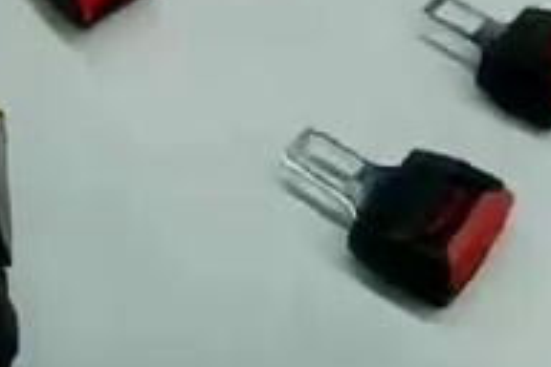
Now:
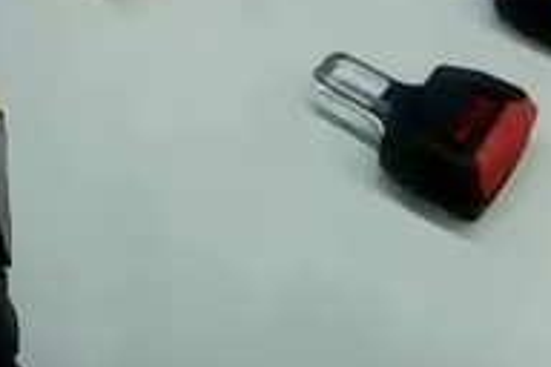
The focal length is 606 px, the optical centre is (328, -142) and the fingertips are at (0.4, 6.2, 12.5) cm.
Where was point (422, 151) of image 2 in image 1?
[393, 241]
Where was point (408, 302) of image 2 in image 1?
out of view
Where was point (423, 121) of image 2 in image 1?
[395, 209]
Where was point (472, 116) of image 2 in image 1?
[445, 207]
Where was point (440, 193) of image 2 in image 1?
[410, 281]
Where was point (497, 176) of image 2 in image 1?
[467, 268]
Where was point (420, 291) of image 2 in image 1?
out of view
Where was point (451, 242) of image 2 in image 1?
[421, 328]
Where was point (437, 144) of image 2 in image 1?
[408, 236]
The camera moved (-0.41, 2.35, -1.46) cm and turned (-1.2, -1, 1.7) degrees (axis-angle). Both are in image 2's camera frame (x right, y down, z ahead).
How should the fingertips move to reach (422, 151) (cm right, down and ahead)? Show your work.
Match in image 1: (393, 241)
Lens distortion: too large to triangulate
Depth: about 19.1 cm
Right of the camera: about 3.3 cm
Down from the camera: about 10.2 cm
Offset = (right, down, depth) - fingertips = (3.3, 10.2, 19.1) - (0.4, 6.2, 12.5) = (2.9, 4.0, 6.6) cm
Is that point where the fingertips would close? no
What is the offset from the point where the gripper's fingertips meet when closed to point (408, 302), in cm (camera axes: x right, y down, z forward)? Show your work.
Match in image 1: out of view, so can't triangulate
Depth: about 16.2 cm
Right of the camera: about 2.7 cm
Down from the camera: about 14.9 cm
Offset = (right, down, depth) - fingertips = (2.7, 14.9, 16.2) - (0.4, 6.2, 12.5) = (2.3, 8.7, 3.7) cm
Is that point where the fingertips would close? no
